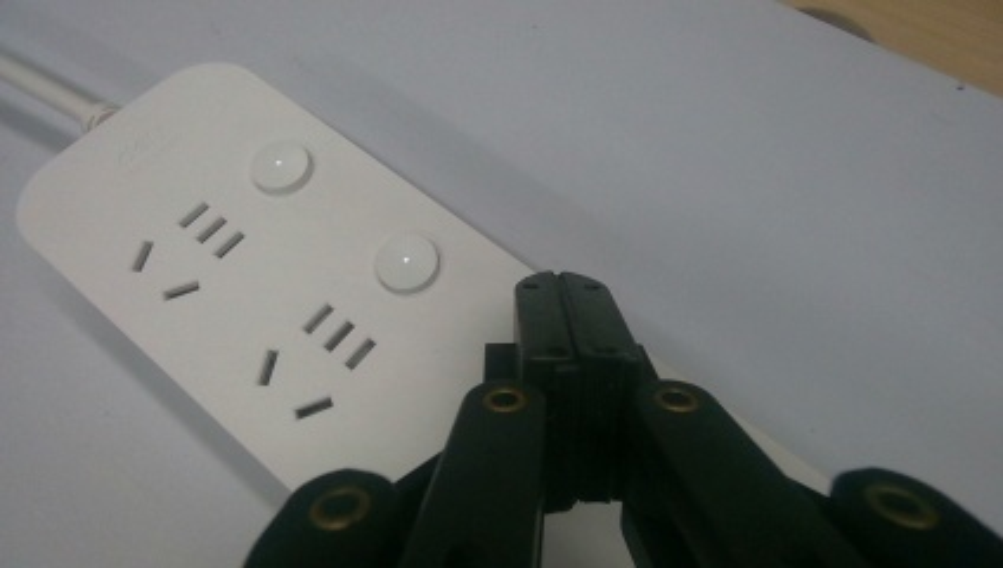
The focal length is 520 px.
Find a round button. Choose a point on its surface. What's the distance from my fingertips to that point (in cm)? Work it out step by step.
Where the fingertips would meet: at (541, 313), depth ≈ 11.2 cm
Round button: at (405, 261), depth ≈ 11.6 cm
Forward = object depth − fingertip depth = 11.6 − 11.2 = 0.4 cm
Right of the fingertips ≈ -3.0 cm
Down from the fingertips ≈ -1.2 cm
Distance = √(forward² + right² + down²) = √(0.4² + (-3.0)² + (-1.2)²) = 3.3 cm
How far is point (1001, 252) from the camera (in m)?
0.158
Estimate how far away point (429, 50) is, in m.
0.184
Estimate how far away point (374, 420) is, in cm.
10.3
